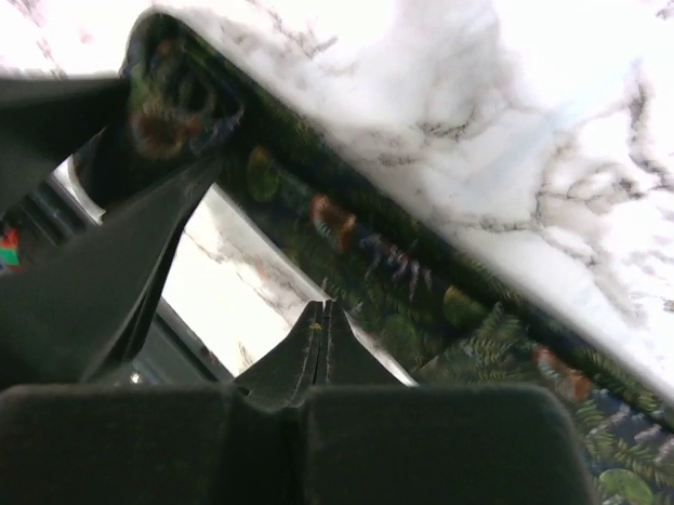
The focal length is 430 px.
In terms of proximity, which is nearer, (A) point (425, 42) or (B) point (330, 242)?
(A) point (425, 42)

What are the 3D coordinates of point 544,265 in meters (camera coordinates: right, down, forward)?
(0.066, 0.004, 0.133)

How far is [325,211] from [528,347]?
3.39 inches

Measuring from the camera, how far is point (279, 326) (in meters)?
0.220

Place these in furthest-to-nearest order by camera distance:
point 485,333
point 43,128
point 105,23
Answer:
1. point 105,23
2. point 485,333
3. point 43,128

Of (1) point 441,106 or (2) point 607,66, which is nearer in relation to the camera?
(2) point 607,66

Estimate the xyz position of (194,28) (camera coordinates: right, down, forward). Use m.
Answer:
(-0.057, -0.089, 0.168)

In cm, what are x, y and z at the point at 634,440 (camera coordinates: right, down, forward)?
(9.5, 6.0, 13.3)

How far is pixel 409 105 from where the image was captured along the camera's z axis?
0.135 meters

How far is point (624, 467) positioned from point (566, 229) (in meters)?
0.084

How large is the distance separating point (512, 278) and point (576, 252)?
22 mm

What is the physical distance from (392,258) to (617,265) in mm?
70

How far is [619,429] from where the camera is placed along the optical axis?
0.440 feet

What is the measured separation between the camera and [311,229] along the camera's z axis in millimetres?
167

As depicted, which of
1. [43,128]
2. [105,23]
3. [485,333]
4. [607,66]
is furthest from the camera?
[105,23]

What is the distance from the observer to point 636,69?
101mm

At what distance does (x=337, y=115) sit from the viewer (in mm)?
150

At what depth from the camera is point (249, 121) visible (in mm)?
167

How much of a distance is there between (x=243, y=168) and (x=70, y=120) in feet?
0.201

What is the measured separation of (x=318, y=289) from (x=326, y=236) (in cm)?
3.1

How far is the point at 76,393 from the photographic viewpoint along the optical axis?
0.034 meters

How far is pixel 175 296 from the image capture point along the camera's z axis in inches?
10.45

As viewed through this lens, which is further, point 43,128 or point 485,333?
point 485,333
